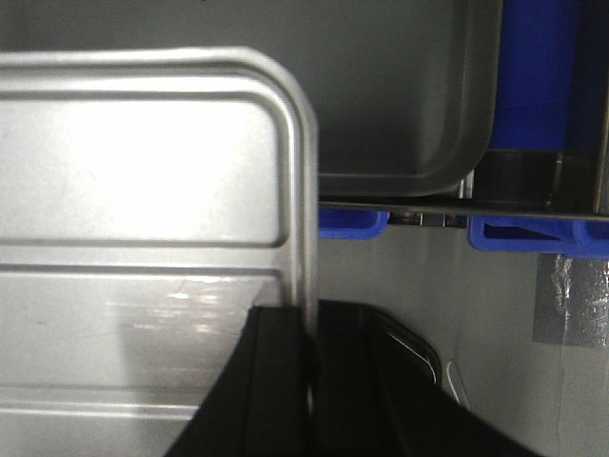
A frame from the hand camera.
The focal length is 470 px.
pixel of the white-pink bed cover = No white-pink bed cover in view.
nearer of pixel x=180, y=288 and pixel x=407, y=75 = Pixel x=180, y=288.
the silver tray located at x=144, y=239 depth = 12 cm.
